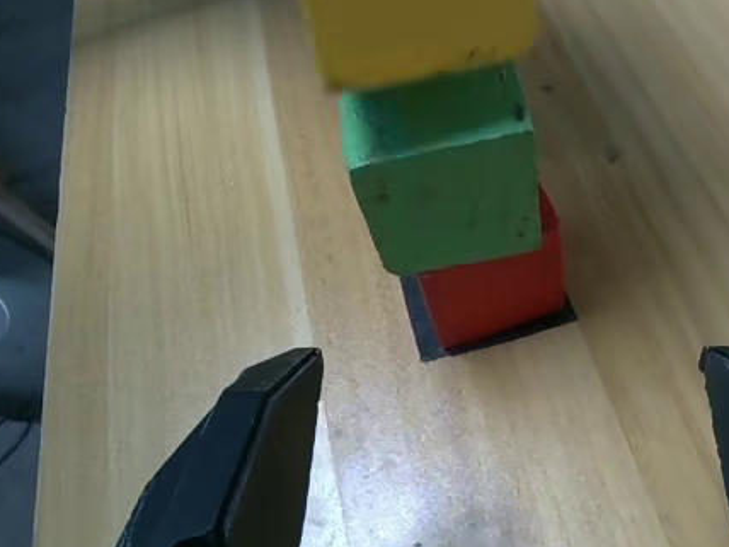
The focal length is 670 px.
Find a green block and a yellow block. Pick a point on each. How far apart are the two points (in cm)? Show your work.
Green block: pixel (438, 149), depth ≈ 14.4 cm
Yellow block: pixel (404, 9), depth ≈ 12.1 cm
Offset in the image plane ≈ 2.0 cm
Depth offset = 14.4 - 12.1 = 2.3 cm
Straight-line distance = √(offset in the image plane² + depth offset²) = √(2.0² + 2.3²) = 3.0 cm
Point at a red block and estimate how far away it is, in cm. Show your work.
Position in the image: (476, 302)
Edges: (424, 297), (560, 245)
Size in the image = √((560 - 424)² + (297 - 245)²) = 146 px
True size ≈ 4.0 cm
Depth = focal length × true size / size in the image = 670 × 4.0 / 146 = 18.4 cm
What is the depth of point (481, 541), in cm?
17.3
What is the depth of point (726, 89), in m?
0.24
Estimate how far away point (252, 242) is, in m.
0.24
